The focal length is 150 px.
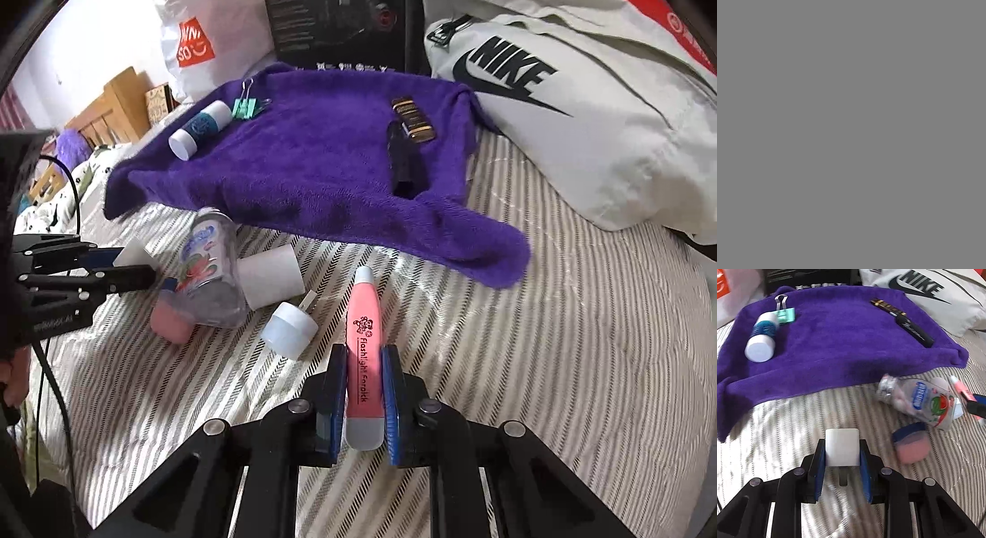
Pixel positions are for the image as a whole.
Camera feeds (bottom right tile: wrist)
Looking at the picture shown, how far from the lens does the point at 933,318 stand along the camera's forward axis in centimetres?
26.1

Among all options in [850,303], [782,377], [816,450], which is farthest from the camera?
[850,303]

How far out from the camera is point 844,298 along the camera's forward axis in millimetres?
239

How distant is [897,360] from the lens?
0.146 metres

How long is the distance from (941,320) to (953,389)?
0.191 m

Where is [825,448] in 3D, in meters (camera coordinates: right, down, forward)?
(-0.019, 0.033, 0.101)

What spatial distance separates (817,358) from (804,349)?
2.5 cm

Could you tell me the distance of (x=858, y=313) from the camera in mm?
226

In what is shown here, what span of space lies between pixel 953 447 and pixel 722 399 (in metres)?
0.258

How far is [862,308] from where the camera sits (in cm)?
23.7

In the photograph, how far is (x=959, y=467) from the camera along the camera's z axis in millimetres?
130

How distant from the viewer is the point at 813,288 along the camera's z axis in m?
0.209

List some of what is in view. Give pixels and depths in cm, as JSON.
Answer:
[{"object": "white block", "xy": [842, 446], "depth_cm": 10.0}, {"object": "bed", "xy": [772, 431], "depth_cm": 13.0}]

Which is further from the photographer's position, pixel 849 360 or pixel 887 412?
pixel 887 412

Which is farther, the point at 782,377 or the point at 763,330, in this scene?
the point at 763,330

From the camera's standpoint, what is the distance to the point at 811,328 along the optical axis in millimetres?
194

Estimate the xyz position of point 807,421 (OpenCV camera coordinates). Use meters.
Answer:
(-0.044, 0.018, 0.140)

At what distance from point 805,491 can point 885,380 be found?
0.378ft
